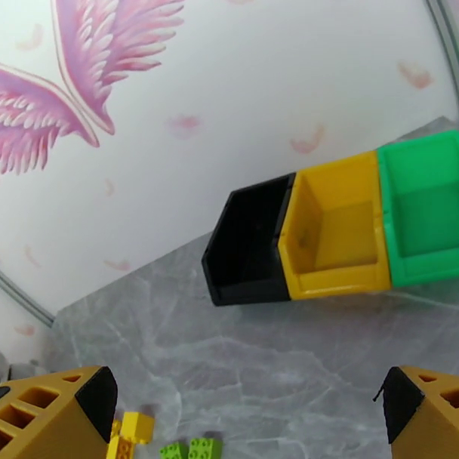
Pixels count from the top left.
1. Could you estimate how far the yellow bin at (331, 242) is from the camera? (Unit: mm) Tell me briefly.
Maybe 426 millimetres.
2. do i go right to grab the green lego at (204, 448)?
No
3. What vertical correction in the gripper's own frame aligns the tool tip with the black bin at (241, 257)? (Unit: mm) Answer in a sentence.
For the arm to point straight at the black bin at (241, 257), its up/down shift in the gripper's frame is 173 millimetres down.
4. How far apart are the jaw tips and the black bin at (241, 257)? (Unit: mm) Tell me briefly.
Roughly 398 millimetres.
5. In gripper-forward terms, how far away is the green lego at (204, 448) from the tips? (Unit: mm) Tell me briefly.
88 millimetres ahead.
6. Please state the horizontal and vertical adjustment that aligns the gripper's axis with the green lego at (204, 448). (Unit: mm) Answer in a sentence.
Aligning the claw with the green lego at (204, 448) in the gripper frame takes 49 millimetres to the left and 261 millimetres down.
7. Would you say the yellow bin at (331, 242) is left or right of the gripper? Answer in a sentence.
For the yellow bin at (331, 242), it's right.
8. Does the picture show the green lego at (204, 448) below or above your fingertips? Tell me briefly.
In the picture, the green lego at (204, 448) is below the fingertips.
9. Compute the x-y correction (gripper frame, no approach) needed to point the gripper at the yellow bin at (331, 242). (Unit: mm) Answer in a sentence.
You'd move 114 millimetres to the right and 124 millimetres down.
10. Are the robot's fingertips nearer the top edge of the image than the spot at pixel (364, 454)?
Yes.
